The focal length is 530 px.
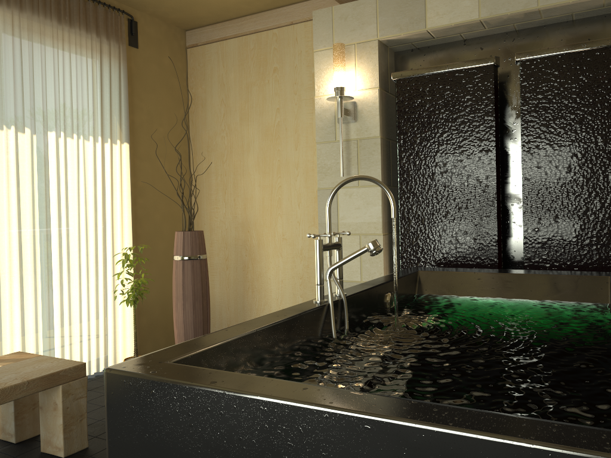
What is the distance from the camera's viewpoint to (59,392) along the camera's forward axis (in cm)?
237

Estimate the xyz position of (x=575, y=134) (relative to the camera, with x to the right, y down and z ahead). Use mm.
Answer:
(1443, -463, 2828)

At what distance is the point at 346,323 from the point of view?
196cm

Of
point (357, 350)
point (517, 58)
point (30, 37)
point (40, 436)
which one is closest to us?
point (357, 350)

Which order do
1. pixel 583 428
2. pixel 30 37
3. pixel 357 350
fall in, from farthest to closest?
pixel 30 37, pixel 357 350, pixel 583 428

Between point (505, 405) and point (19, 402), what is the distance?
2.34 meters

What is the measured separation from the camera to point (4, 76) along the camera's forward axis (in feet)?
10.2

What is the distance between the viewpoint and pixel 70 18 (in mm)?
3498

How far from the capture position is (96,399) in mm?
3132

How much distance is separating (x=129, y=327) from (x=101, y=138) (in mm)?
1374

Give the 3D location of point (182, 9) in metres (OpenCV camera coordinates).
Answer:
(-0.94, -1.62, 4.05)

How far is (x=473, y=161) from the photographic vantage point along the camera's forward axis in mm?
3090

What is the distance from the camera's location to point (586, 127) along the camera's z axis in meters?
2.80

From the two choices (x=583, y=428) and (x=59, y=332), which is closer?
(x=583, y=428)

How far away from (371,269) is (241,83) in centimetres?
190

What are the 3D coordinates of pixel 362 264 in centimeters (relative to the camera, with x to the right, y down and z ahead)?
(37, 28, 343)

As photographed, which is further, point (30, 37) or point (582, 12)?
point (30, 37)

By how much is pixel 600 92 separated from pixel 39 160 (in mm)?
3248

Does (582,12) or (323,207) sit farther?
(323,207)

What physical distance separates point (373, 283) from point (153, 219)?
92.8 inches

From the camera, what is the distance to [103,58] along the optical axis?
3704 millimetres

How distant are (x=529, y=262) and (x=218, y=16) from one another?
117 inches

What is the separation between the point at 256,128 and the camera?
419cm
